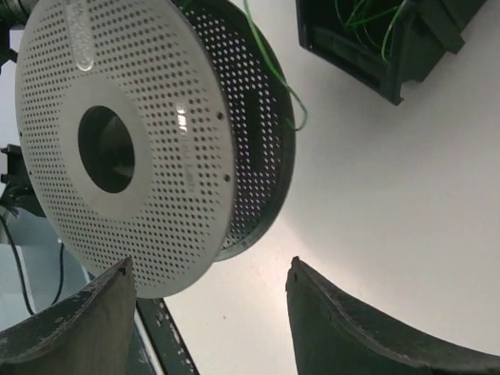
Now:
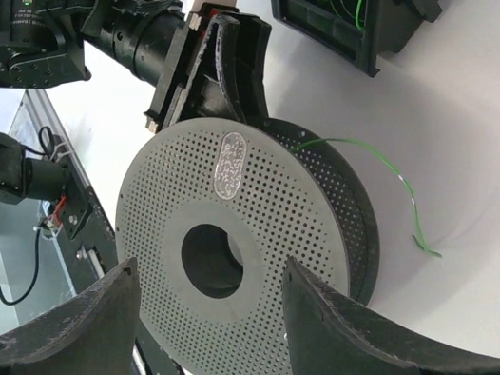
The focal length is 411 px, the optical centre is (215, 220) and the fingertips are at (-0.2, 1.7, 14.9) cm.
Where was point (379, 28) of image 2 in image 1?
[404, 58]
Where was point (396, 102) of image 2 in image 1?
[420, 130]
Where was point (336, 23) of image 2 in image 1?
[361, 53]
